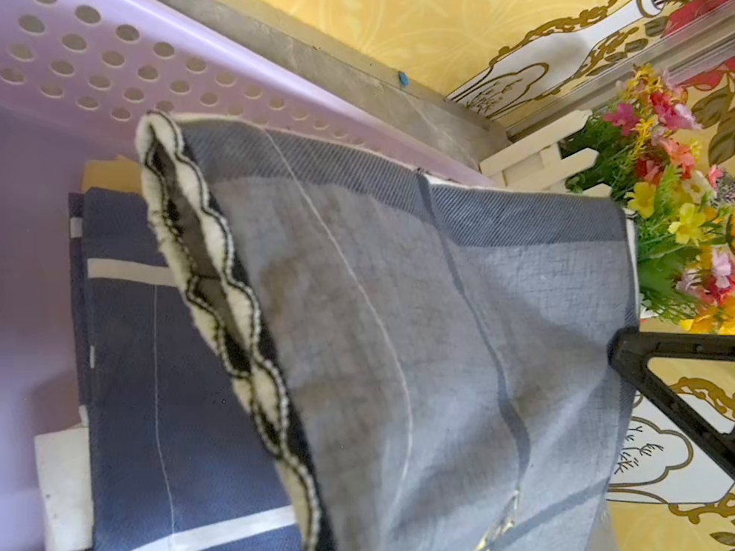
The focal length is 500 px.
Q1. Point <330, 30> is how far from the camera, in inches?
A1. roughly 17.9in

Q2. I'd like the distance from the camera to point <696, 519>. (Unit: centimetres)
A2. roughly 59.9cm

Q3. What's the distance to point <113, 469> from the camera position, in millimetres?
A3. roughly 175mm

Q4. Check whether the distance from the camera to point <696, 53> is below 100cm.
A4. yep

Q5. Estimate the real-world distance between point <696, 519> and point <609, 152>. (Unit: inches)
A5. roughly 17.1in

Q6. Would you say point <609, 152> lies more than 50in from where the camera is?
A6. nope

